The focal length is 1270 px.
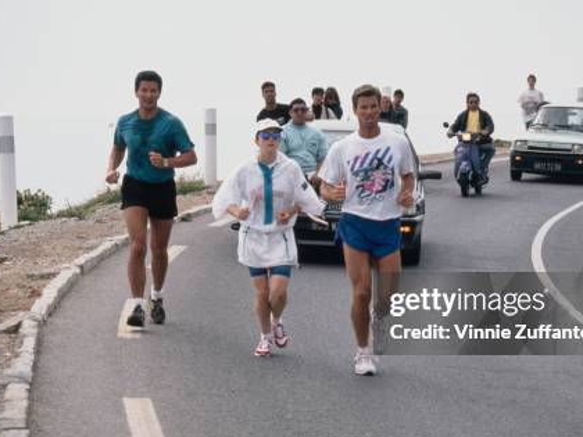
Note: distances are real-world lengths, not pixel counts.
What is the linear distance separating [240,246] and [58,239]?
7.19m

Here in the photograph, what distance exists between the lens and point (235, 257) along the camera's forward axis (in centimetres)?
1564

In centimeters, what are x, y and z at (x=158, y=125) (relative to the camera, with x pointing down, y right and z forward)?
(-81, -115, 1102)

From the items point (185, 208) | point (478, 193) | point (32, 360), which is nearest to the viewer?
point (32, 360)

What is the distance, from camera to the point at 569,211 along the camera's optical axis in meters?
22.3

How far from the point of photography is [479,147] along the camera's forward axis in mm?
24063

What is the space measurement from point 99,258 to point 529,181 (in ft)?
51.2

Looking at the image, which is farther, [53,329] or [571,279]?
[571,279]

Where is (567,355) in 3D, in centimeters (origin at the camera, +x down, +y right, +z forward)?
(115, 230, 1058)

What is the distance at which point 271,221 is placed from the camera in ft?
33.2

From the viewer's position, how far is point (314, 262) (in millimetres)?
15483

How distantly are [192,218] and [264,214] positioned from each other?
9.60m

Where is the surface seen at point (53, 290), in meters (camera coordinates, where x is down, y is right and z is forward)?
(0.70, -2.29, 12.25)

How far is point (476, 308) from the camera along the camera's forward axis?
12.9m

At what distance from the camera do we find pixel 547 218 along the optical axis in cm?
2108

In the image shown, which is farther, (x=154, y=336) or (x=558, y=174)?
(x=558, y=174)

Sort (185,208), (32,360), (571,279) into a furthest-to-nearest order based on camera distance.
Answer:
(185,208) > (571,279) > (32,360)

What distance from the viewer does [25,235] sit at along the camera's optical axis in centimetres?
1738

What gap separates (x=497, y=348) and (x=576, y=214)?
38.1ft

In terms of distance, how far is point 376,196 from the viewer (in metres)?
9.39

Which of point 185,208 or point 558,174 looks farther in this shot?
point 558,174

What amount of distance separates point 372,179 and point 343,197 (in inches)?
10.0

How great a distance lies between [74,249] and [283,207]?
6.30 metres
